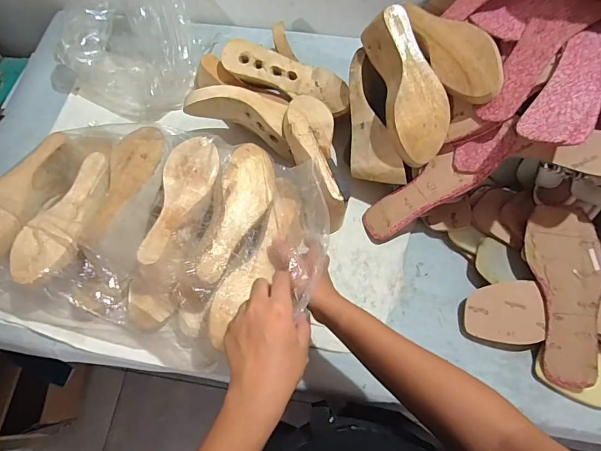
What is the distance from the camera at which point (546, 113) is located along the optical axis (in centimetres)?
47.4

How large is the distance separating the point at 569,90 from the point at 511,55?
0.11 meters

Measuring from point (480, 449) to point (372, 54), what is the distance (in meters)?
0.53

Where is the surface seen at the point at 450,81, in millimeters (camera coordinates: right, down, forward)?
(203, -197, 544)

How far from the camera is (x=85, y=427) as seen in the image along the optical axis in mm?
1131

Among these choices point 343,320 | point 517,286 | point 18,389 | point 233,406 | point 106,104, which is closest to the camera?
point 233,406

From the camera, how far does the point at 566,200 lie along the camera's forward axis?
1.857 ft

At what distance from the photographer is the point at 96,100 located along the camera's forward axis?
28.40 inches

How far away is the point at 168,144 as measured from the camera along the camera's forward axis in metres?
0.57

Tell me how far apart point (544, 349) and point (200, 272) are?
47.7 centimetres

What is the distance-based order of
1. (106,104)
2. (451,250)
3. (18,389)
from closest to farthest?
(451,250), (106,104), (18,389)

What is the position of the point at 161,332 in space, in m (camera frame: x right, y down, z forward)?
(-0.198, 0.153, 0.543)

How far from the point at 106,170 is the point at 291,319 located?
0.36 meters

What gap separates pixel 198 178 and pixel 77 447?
1.07 m

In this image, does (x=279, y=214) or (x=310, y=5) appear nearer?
(x=279, y=214)

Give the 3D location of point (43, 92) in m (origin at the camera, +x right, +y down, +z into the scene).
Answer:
(-0.501, -0.260, 0.730)

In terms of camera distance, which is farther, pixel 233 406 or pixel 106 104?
pixel 106 104

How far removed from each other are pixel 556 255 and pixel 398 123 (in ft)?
0.92

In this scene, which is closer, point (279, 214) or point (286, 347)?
point (286, 347)

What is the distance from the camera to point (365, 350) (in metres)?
0.42

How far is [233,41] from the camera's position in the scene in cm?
65.2

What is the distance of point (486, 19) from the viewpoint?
59.2 cm

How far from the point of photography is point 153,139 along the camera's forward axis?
571mm
